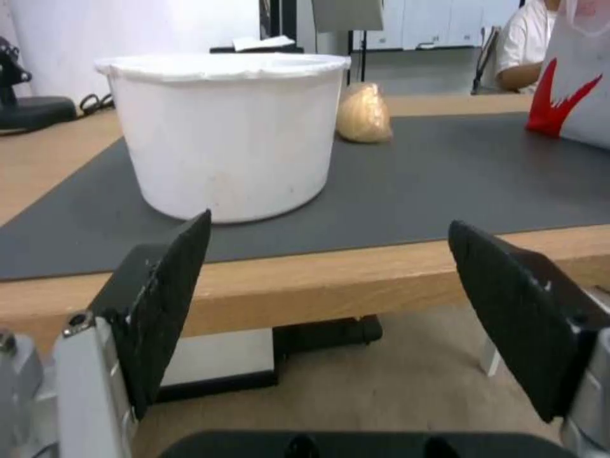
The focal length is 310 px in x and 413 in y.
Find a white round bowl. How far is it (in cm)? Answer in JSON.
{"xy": [222, 134], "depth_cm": 22.5}
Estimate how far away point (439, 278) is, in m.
0.224
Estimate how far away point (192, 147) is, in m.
0.228
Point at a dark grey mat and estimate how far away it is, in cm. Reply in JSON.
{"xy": [445, 178], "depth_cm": 35.3}
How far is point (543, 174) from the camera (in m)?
0.361
